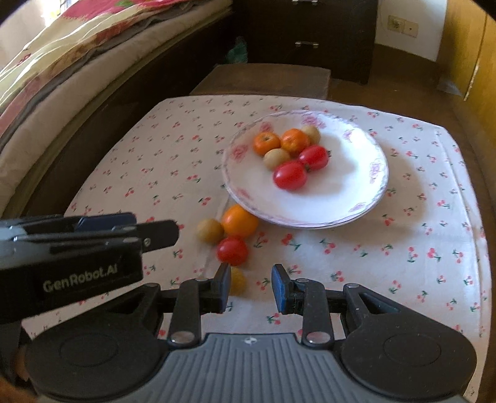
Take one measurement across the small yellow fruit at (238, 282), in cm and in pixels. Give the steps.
Actual size ≈ 2.5 cm
Edges: (237, 296), (239, 269)
Size in pixels = √((239 − 237)² + (296 − 269)²) = 27 px
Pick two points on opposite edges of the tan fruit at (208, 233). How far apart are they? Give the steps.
Actual size ≈ 2.7 cm
Edges: (200, 241), (220, 222)
Size in pixels = √((220 − 200)² + (241 − 222)²) = 28 px
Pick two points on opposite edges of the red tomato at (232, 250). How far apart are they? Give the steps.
Actual size ≈ 2.9 cm
Edges: (217, 245), (247, 256)
Size in pixels = √((247 − 217)² + (256 − 245)²) = 32 px
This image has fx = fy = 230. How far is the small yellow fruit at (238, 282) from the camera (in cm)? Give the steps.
Depth = focal length × actual size ÷ size in pixels = 230 × 2.5 ÷ 27 = 21.3 cm
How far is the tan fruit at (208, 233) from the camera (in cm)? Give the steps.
Depth = focal length × actual size ÷ size in pixels = 230 × 2.7 ÷ 28 = 22.2 cm
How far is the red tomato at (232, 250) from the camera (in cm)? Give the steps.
Depth = focal length × actual size ÷ size in pixels = 230 × 2.9 ÷ 32 = 20.8 cm
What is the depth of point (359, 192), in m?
0.23
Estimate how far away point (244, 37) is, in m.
0.76
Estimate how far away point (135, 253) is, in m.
0.09
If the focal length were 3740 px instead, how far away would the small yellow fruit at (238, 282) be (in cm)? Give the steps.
Depth = focal length × actual size ÷ size in pixels = 3740 × 2.5 ÷ 27 = 346.3 cm
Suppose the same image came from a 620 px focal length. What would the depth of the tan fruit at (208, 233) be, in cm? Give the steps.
Depth = focal length × actual size ÷ size in pixels = 620 × 2.7 ÷ 28 = 59.8 cm
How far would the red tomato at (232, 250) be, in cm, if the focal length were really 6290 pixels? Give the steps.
Depth = focal length × actual size ÷ size in pixels = 6290 × 2.9 ÷ 32 = 570.0 cm
